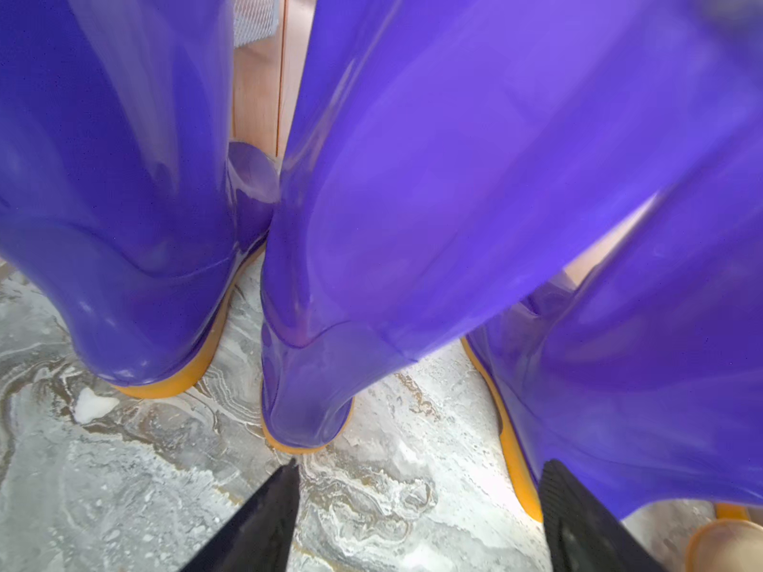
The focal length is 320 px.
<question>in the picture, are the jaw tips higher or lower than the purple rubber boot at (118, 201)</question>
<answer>lower</answer>
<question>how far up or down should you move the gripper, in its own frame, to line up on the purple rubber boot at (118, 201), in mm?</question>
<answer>up: 62 millimeters</answer>
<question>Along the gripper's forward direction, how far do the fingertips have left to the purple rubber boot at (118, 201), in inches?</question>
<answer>approximately 2.4 inches</answer>
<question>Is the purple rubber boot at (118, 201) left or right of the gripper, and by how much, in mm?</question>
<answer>left: 114 millimeters</answer>
